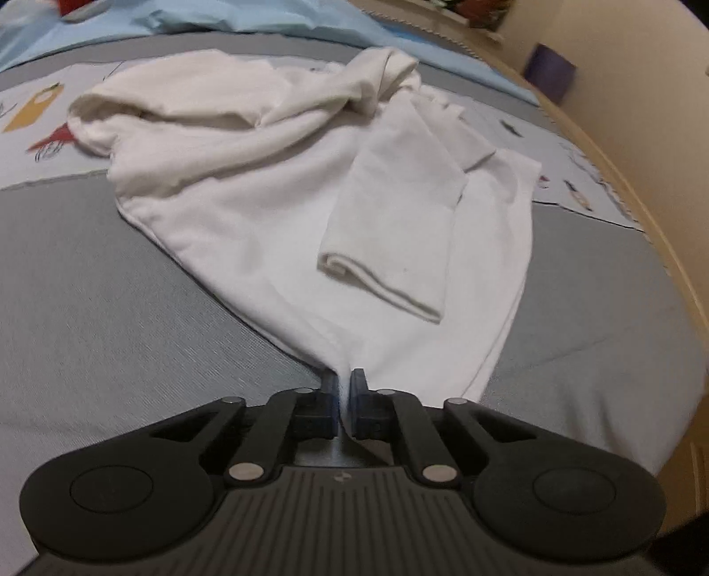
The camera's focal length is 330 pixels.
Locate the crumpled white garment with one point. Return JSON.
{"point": [275, 186]}

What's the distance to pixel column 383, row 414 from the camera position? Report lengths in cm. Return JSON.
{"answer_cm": 10.3}

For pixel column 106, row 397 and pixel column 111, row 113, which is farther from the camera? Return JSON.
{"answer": "pixel column 111, row 113"}

